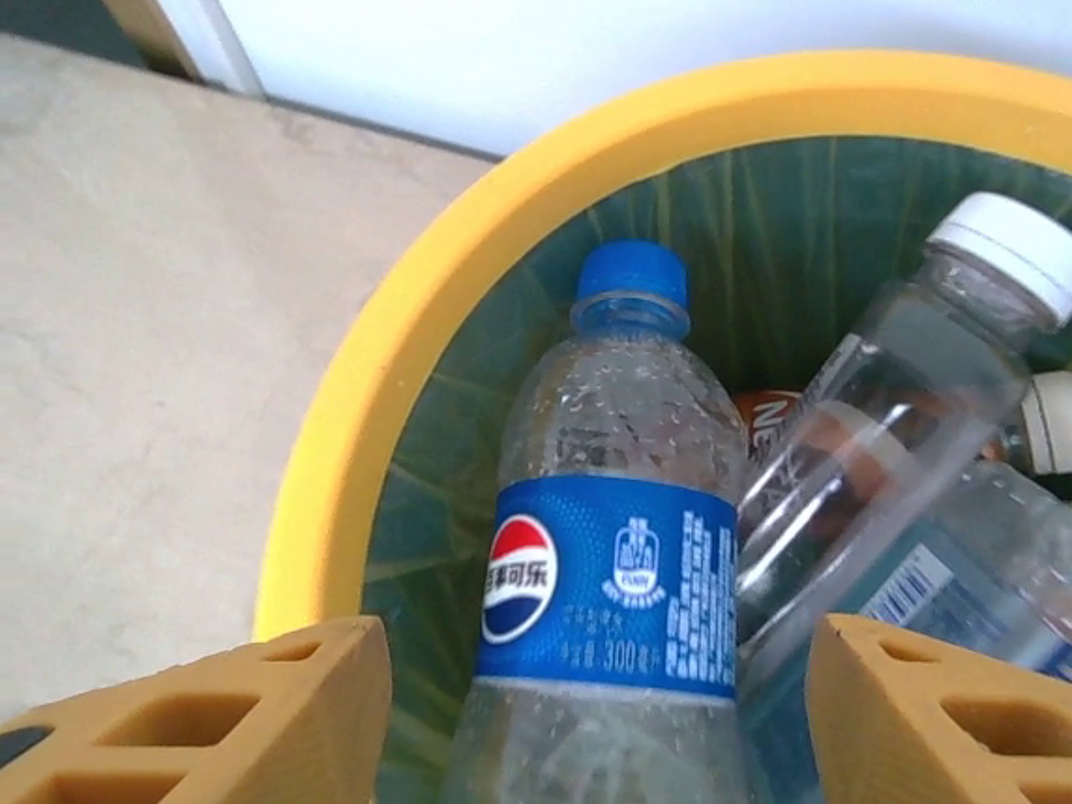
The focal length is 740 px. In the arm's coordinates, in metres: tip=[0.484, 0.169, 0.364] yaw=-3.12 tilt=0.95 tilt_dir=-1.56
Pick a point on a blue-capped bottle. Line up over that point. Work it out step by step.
Blue-capped bottle: pixel (610, 557)
Spot straight below the gripper: (597, 688)
Offset right in the picture ~ 0.003 m
Offset up in the picture ~ 0.024 m
Picture right, in the arm's axes = (cos(yaw), sin(yaw)) = (cos(-3.12), sin(-3.12)) = (-1.000, -0.022)
Picture up, in the arm's axes = (-sin(yaw), cos(yaw)) = (0.022, -1.000)
Move = offset right * picture right + offset up * picture up = 0.003 * (-1.000, -0.022) + 0.024 * (0.022, -1.000) = (-0.002, -0.024) m
Target = tip + move = (0.484, 0.169) + (-0.002, -0.024) = (0.482, 0.145) m
Length of the move = sqrt((-0.002)**2 + (-0.024)**2) = 0.024 m
Lined up before the move (within 0.02 m)? 0.024 >= 0.02, so no
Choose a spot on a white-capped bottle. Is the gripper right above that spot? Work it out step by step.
White-capped bottle: pixel (900, 388)
Spot straight below the gripper: (597, 688)
Offset right in the picture ~ 0.077 m
Offset up in the picture ~ 0.071 m
Picture right, in the arm's axes = (cos(yaw), sin(yaw)) = (cos(-3.12), sin(-3.12)) = (-1.000, -0.022)
Picture up, in the arm's axes = (-sin(yaw), cos(yaw)) = (0.022, -1.000)
Move = offset right * picture right + offset up * picture up = 0.077 * (-1.000, -0.022) + 0.071 * (0.022, -1.000) = (-0.075, -0.073) m
Target = tip + move = (0.484, 0.169) + (-0.075, -0.073) = (0.409, 0.096) m
Length of the move = sqrt((-0.075)**2 + (-0.073)**2) = 0.105 m
Lined up (within 0.02 m)? 0.105 >= 0.02, so no
